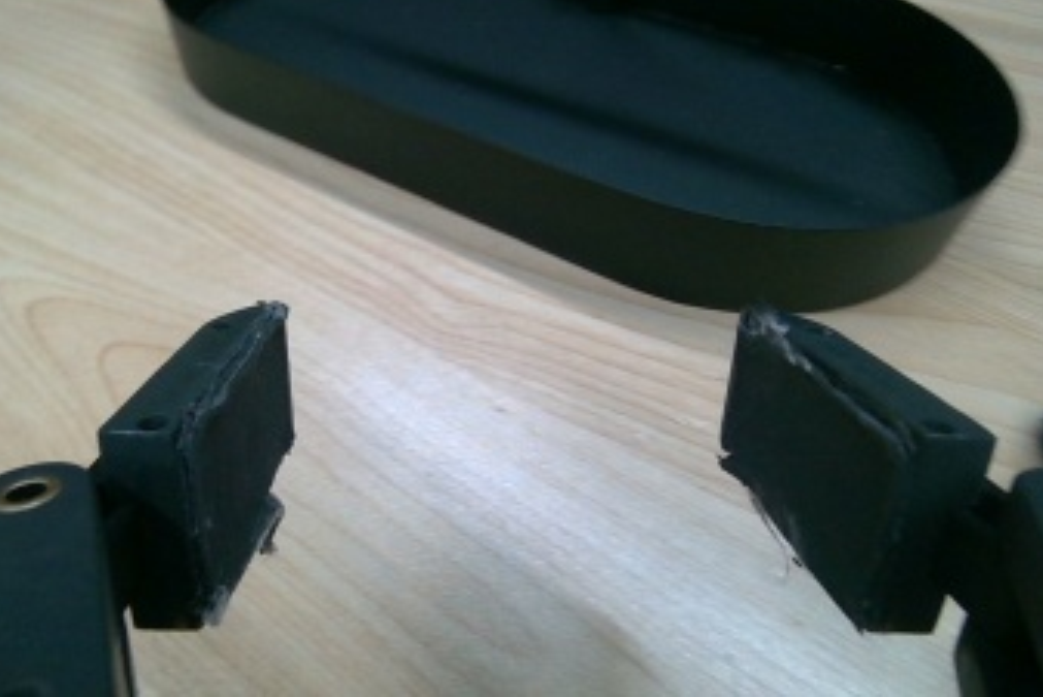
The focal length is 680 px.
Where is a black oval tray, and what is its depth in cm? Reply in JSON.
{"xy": [722, 125], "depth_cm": 23.2}
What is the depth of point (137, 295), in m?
0.182
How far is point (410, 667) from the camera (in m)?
0.121
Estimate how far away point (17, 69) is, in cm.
26.2
